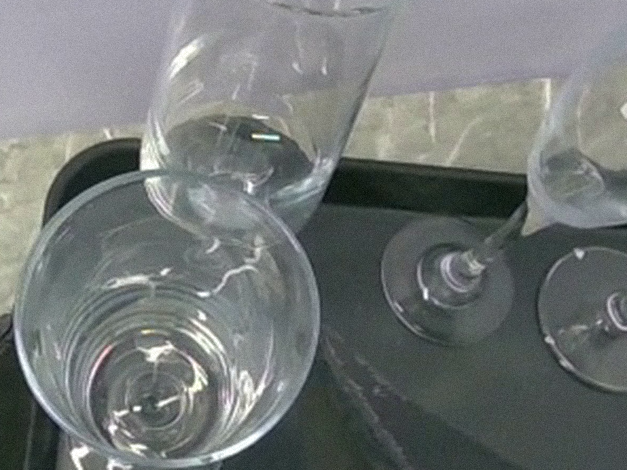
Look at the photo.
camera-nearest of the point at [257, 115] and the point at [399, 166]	the point at [257, 115]
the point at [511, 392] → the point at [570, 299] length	5.8 centimetres
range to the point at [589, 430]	40.6 centimetres
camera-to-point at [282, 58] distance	17.8 centimetres
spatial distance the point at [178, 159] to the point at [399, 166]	18.9 centimetres
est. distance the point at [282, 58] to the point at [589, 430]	29.4 centimetres
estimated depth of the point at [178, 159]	23.5 centimetres
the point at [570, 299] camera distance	42.5 centimetres
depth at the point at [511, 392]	40.3 centimetres
